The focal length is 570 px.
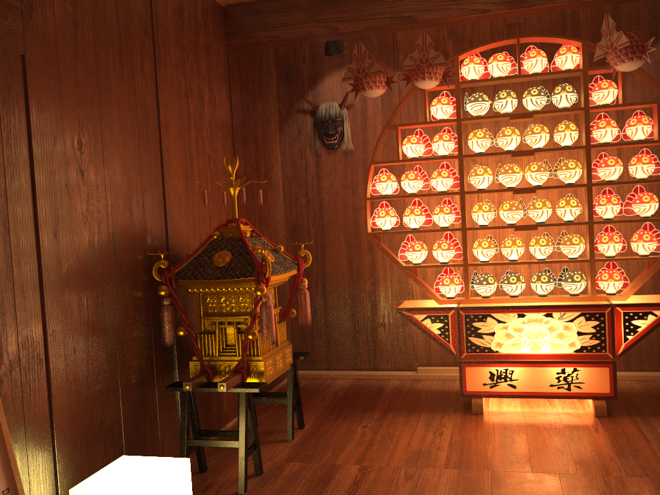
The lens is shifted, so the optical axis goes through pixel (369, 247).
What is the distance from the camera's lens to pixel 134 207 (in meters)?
2.56

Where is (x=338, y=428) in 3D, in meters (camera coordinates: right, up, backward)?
(-0.18, -1.02, -3.21)

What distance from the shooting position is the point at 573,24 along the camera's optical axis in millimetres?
3857

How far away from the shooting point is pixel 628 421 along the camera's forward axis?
10.1 feet

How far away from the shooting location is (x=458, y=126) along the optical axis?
11.3 ft

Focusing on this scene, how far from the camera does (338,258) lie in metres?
4.30

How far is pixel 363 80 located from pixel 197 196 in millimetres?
1136

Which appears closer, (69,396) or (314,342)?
(69,396)

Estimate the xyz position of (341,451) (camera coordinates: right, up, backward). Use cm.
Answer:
(-14, -103, -288)

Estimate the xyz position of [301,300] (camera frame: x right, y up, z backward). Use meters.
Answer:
(-0.36, -0.28, -3.02)

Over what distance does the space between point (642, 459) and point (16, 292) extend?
265 centimetres

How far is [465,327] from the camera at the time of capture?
3.38 meters

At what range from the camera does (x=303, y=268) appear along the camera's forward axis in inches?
119

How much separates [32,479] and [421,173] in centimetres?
256

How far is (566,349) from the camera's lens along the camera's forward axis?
10.7 feet

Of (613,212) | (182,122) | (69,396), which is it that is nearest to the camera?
(69,396)

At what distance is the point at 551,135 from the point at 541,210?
83 centimetres

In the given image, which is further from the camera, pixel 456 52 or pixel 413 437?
pixel 456 52

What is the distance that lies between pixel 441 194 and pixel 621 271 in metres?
1.16

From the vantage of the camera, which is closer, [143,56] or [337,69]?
[143,56]

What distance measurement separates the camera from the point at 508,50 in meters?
3.96

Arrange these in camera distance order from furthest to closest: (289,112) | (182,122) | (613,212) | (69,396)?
(289,112) → (613,212) → (182,122) → (69,396)

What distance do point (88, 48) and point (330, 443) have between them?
7.12 ft
